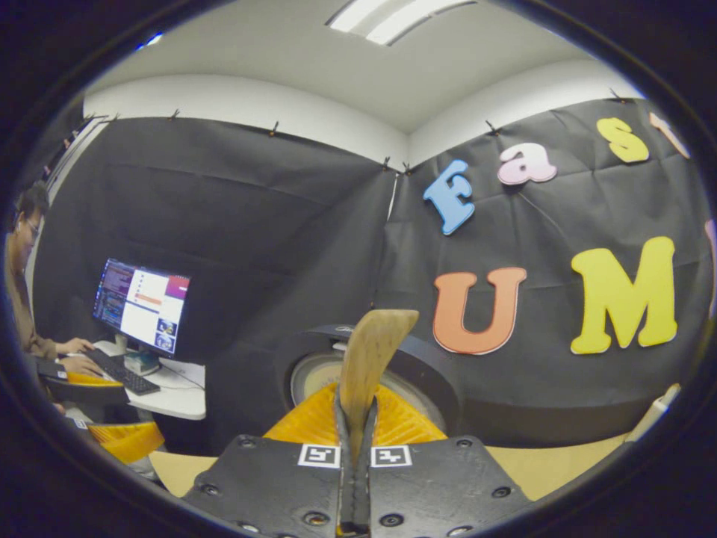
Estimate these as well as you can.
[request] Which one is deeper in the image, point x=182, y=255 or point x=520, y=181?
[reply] point x=182, y=255
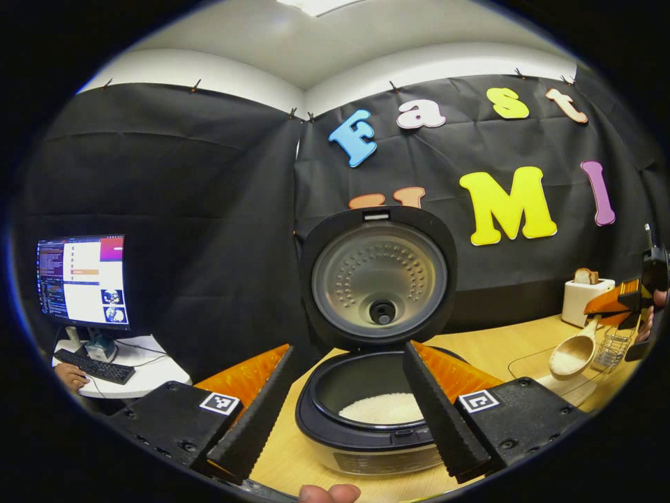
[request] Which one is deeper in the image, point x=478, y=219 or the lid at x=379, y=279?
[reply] point x=478, y=219
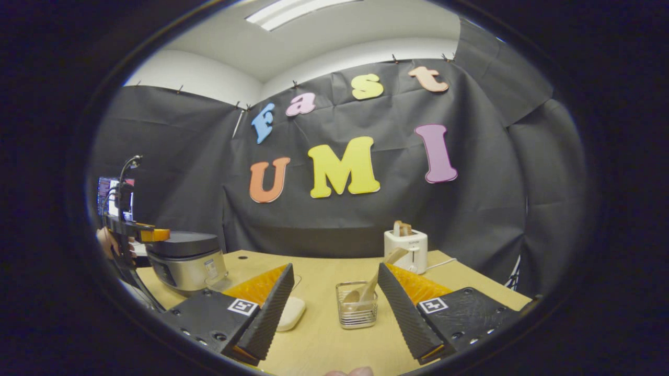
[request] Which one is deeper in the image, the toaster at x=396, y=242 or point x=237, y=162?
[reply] point x=237, y=162
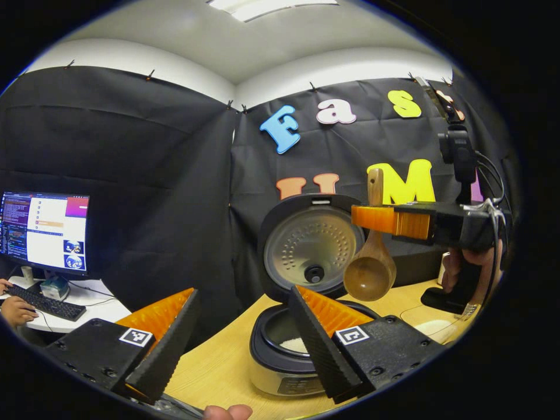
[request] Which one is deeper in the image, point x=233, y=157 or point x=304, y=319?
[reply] point x=233, y=157
